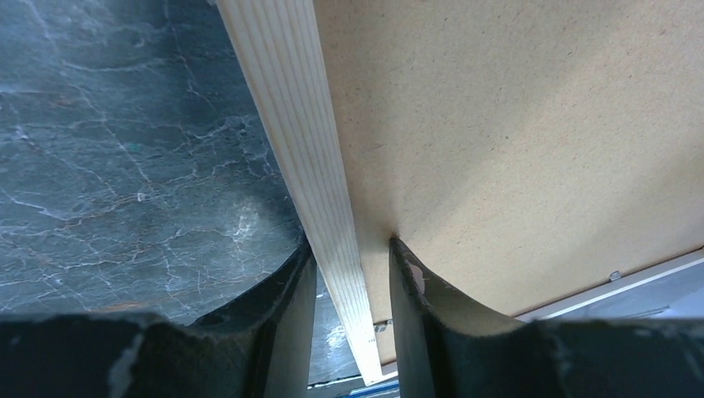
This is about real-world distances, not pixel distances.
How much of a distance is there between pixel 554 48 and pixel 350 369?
0.29 metres

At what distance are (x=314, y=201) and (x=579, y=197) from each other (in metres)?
0.13

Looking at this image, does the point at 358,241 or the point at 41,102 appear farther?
the point at 358,241

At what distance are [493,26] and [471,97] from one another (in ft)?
0.07

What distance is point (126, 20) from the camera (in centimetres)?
7.0

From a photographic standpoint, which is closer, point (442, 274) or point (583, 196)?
point (583, 196)

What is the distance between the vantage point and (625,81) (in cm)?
11.8

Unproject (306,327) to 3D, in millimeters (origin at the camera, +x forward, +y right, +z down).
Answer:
(111, -16, 39)

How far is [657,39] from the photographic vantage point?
0.11m

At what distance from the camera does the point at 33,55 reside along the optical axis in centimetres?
7.0

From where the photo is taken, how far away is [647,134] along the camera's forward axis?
0.15 m

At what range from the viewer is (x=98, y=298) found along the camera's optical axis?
0.437 feet

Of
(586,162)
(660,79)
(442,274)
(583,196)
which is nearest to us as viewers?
(660,79)

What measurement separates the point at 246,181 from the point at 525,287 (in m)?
0.21

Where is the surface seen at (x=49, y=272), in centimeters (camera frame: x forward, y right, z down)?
(11.5, -10.0, 2.3)

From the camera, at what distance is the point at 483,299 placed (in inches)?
9.47

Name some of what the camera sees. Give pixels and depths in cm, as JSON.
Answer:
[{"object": "backing board", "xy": [514, 124], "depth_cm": 12.0}]

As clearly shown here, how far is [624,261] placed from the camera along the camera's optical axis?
26.7 centimetres
